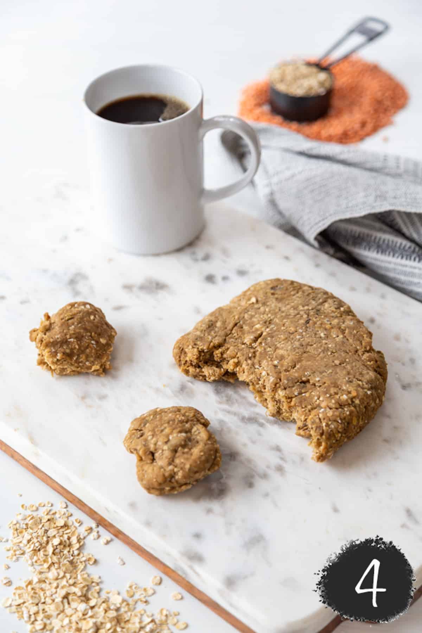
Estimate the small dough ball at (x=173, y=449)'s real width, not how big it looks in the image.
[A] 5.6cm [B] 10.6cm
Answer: A
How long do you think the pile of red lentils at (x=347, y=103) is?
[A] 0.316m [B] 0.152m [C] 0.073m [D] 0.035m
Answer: B
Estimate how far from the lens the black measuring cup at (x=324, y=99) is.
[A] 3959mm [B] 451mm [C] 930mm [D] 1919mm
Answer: C
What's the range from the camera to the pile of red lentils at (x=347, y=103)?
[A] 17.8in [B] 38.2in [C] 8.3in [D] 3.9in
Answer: B
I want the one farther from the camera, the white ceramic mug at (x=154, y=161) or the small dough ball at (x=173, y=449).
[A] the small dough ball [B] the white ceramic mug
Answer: B
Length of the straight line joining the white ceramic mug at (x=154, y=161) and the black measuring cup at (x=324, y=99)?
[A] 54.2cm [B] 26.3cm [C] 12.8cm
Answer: B
